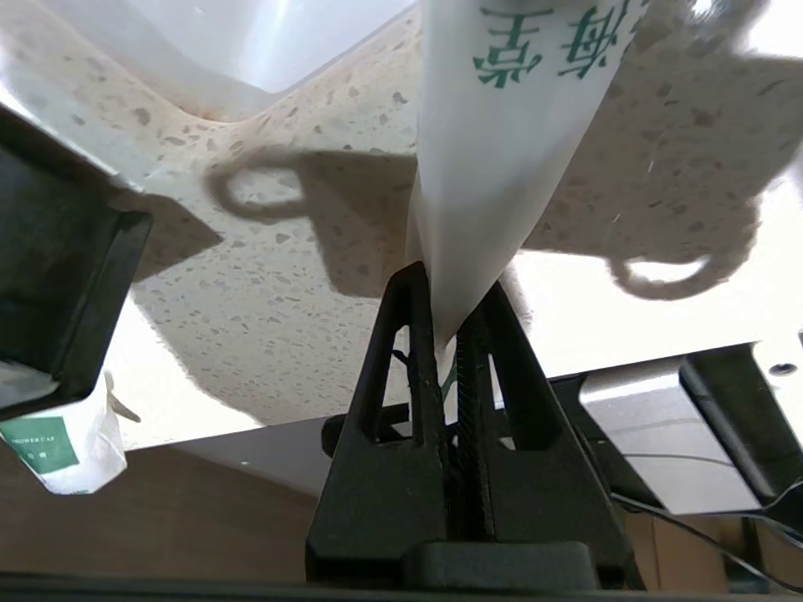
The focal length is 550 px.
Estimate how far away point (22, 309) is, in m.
0.102
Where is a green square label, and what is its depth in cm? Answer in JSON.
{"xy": [38, 437], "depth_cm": 22.8}
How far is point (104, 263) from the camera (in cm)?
11.7
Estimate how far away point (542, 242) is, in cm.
12.9
